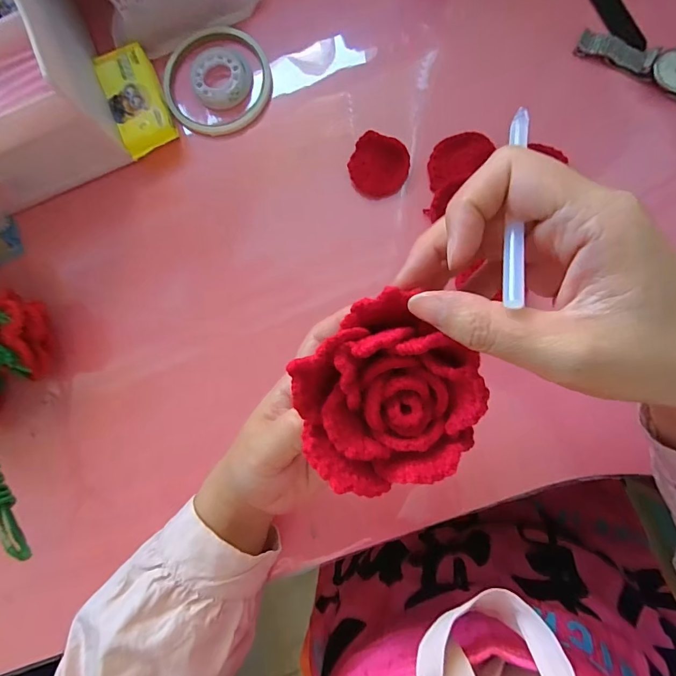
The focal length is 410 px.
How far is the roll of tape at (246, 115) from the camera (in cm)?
33.5
